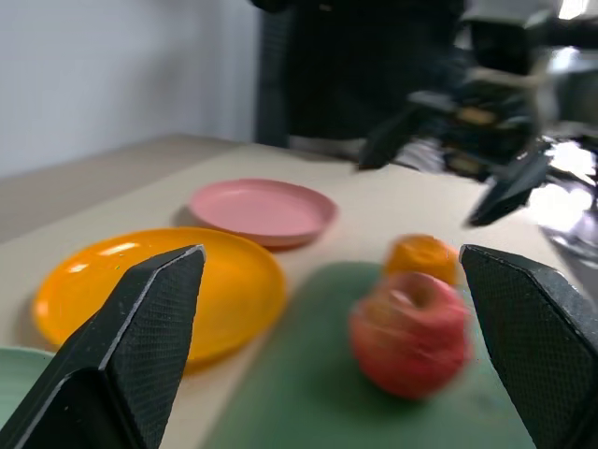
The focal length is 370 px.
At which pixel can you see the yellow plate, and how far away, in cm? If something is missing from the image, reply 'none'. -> x=234, y=295, 32 centimetres
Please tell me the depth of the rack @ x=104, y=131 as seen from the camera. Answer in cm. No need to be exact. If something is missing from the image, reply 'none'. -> none
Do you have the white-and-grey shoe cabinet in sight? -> no
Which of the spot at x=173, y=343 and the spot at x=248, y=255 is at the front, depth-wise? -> the spot at x=173, y=343
